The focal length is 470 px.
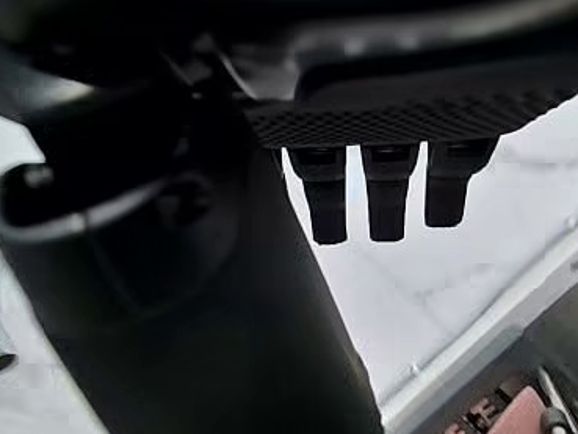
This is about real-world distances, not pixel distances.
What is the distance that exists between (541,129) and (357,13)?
0.436 m

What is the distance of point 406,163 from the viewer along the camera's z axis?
127 mm

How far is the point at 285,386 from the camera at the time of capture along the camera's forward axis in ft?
0.195

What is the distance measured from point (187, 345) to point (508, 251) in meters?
0.436

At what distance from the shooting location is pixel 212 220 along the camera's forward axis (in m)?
0.053

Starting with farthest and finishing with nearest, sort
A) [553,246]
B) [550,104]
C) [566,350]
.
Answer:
[553,246]
[566,350]
[550,104]

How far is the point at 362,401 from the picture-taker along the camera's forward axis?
0.070m

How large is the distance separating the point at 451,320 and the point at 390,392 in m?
0.101

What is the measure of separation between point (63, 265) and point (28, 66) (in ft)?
0.071

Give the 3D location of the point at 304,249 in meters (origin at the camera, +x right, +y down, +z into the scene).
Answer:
(0.002, 0.004, 0.063)

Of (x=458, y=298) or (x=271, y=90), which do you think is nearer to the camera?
(x=271, y=90)

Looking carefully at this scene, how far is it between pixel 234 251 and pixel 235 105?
0.018 meters

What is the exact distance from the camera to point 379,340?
476mm

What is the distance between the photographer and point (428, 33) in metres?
0.051

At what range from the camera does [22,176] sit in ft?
0.178

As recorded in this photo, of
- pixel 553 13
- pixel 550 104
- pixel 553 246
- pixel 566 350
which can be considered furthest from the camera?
pixel 553 246

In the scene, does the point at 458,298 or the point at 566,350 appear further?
the point at 458,298

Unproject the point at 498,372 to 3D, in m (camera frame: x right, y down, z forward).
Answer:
(0.134, 0.099, 0.283)

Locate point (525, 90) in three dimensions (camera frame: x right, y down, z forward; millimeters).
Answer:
(31, -17, 61)

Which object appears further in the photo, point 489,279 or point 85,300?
point 489,279

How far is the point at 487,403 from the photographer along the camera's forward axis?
283mm

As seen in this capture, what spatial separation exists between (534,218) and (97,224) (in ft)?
1.467

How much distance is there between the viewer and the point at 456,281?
448 mm
